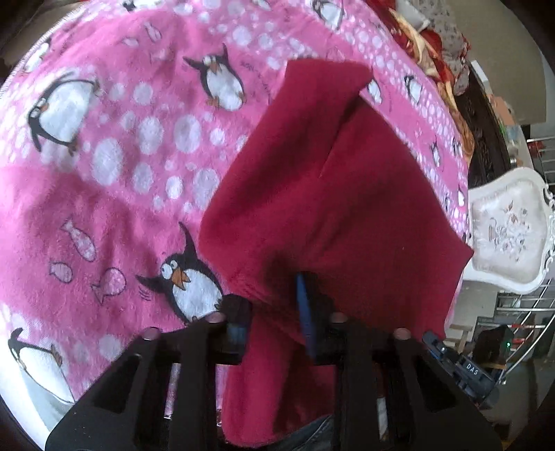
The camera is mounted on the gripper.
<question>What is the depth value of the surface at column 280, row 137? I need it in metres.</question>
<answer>0.118 metres.</answer>
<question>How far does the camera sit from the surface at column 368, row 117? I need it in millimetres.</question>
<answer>151 millimetres.</answer>
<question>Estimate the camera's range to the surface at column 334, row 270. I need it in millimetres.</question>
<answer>138 millimetres.</answer>
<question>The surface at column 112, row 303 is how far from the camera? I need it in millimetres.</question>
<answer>77 millimetres.</answer>
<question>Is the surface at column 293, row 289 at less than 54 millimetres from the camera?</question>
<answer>No.</answer>
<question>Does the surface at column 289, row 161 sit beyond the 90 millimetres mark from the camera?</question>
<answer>Yes.</answer>
